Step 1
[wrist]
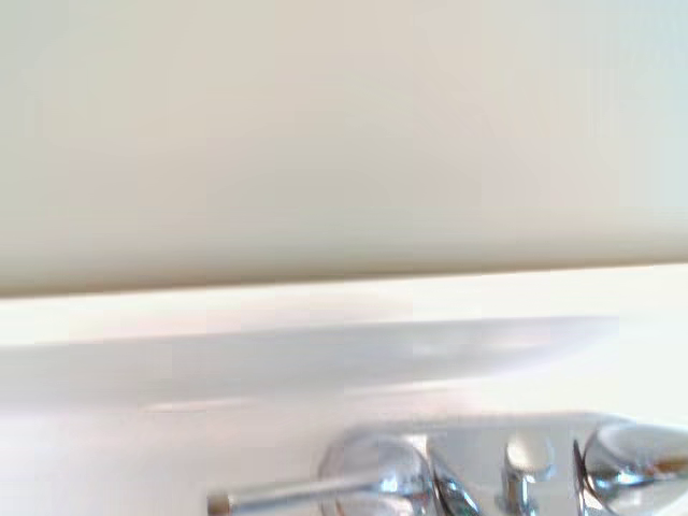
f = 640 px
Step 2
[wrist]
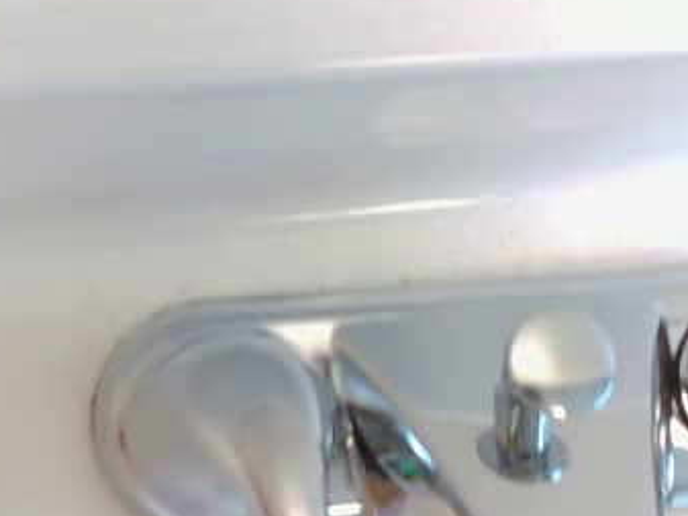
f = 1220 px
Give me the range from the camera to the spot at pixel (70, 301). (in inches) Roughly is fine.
In this image, the depth of the spot at pixel (70, 301) is roughly 10 inches.
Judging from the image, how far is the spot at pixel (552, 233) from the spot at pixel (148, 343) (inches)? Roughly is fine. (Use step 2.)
distance from the spot at pixel (552, 233) to the spot at pixel (148, 343) is roughly 4 inches
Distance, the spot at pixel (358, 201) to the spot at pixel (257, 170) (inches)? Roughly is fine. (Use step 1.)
The segment joining the spot at pixel (358, 201) and the spot at pixel (257, 170) has a length of 2 inches.
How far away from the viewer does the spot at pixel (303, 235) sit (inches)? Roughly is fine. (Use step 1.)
The range from the camera to the spot at pixel (303, 235) is 12 inches.
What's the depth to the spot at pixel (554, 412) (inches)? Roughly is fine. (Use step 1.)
The distance from the camera to the spot at pixel (554, 412) is 12 inches.
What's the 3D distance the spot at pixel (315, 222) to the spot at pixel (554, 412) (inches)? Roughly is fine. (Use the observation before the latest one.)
distance from the spot at pixel (315, 222) to the spot at pixel (554, 412) is roughly 6 inches
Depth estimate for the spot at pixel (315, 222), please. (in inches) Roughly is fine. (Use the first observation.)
In camera coordinates, the spot at pixel (315, 222) has a depth of 12 inches.
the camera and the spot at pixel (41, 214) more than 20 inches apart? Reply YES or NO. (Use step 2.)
NO
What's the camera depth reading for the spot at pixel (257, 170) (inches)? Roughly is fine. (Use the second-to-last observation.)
The range from the camera to the spot at pixel (257, 170) is 12 inches.
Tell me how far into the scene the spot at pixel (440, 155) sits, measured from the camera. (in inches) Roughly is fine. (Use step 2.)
The spot at pixel (440, 155) appears at a camera distance of 10 inches.
